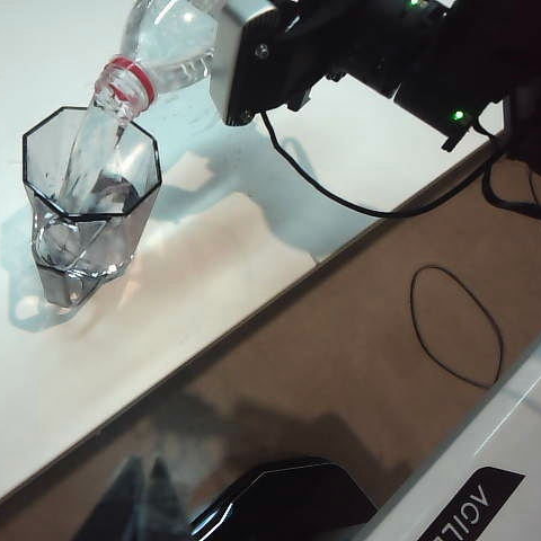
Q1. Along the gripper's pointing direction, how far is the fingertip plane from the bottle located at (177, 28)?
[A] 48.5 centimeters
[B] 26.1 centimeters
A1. [B] 26.1 centimeters

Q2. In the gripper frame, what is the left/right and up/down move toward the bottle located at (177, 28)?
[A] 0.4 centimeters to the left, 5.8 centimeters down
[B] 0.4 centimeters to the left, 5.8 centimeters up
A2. [B] 0.4 centimeters to the left, 5.8 centimeters up

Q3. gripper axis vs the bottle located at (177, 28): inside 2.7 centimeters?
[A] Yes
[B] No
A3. [B] No

